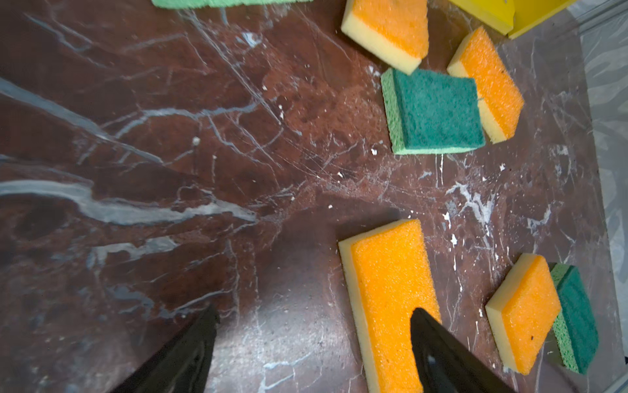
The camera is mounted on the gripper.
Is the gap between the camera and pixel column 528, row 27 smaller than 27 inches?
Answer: yes
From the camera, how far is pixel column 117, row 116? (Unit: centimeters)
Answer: 11.7 centimeters
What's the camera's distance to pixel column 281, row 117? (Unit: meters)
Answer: 0.158 meters
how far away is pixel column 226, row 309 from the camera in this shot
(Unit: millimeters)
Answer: 130 millimeters
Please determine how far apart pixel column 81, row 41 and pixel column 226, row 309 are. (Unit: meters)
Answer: 0.154 meters
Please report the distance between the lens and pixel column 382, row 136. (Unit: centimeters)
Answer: 20.2 centimeters
